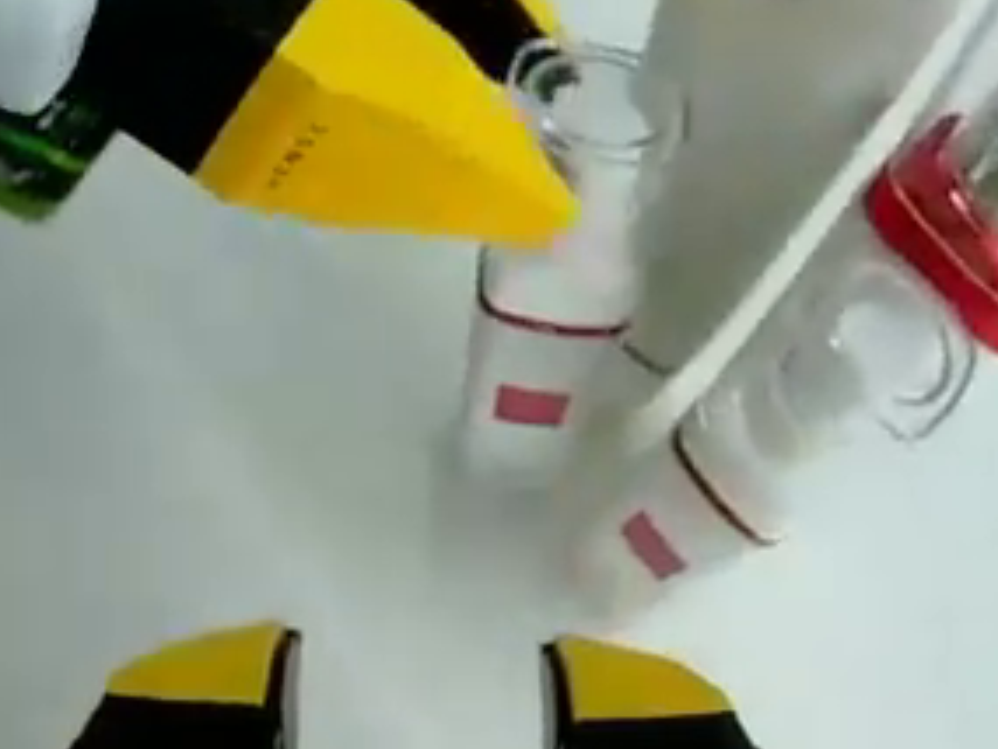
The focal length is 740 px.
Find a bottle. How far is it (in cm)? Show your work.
Location: (551, 306)
Edges: (484, 252), (639, 277)
Span in pixels = sqrt((639 - 484)^2 + (277 - 252)^2) = 157 px
Physical span ≈ 2.5 cm
Distance from the camera = focal length * physical span / span in pixels = 740 * 2.5 / 157 = 11.8 cm
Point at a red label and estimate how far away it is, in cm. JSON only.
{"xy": [520, 404], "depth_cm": 13.7}
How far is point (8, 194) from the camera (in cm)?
23.8
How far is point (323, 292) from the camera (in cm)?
22.6
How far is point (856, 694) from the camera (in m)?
0.165
